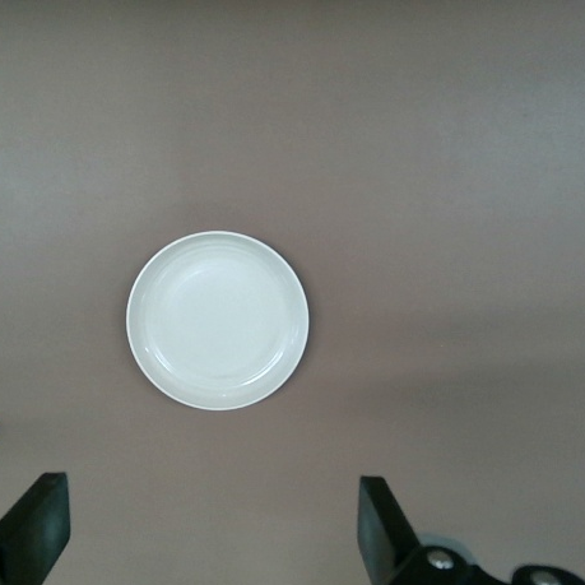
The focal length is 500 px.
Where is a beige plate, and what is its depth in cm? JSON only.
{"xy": [219, 263], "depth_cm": 54.5}
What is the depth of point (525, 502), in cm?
58.8
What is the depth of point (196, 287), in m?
0.55
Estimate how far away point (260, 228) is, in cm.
54.5
